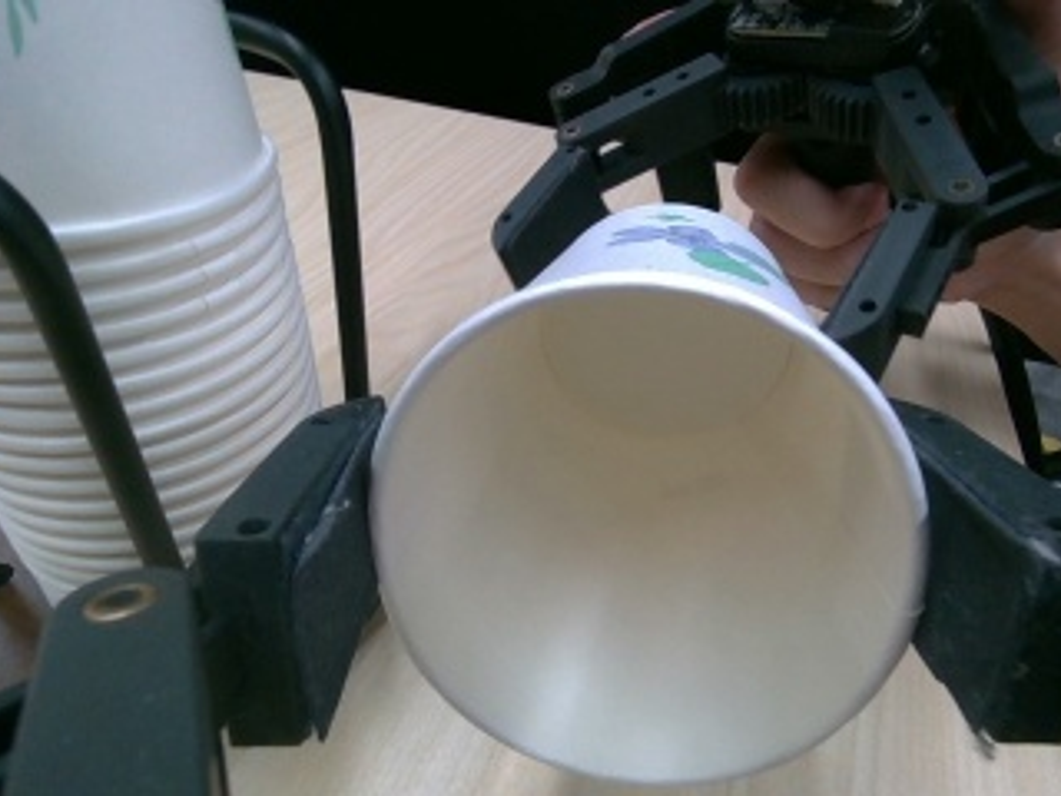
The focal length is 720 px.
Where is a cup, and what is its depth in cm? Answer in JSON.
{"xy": [644, 548], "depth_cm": 11.8}
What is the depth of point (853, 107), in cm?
17.3
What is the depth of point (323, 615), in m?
0.07
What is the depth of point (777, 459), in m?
0.12
